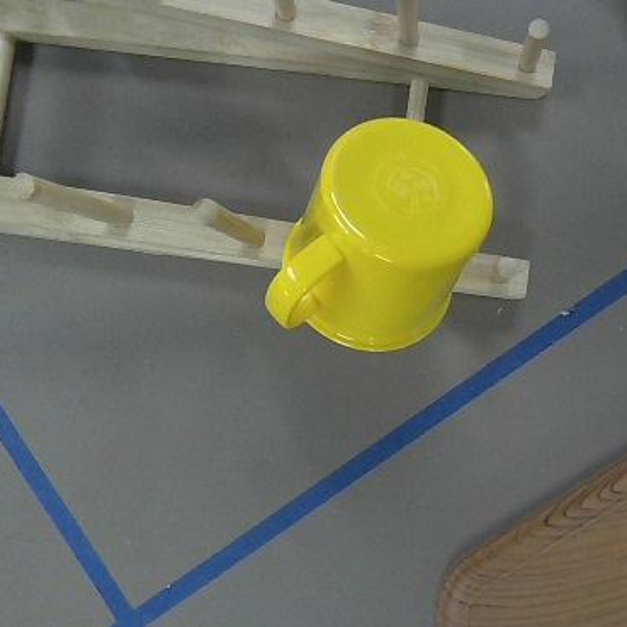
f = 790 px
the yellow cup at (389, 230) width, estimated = 0.061 metres
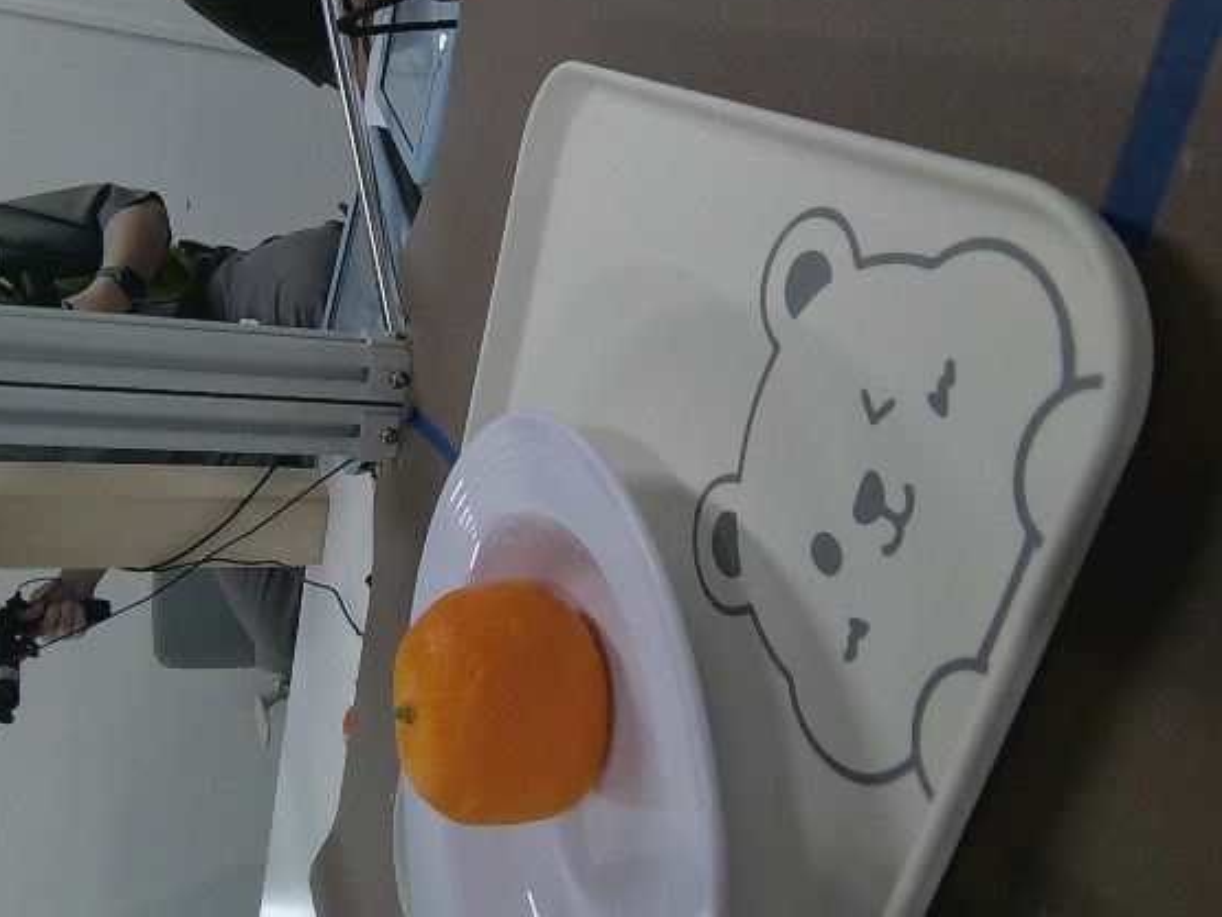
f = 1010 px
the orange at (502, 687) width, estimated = 0.060 metres
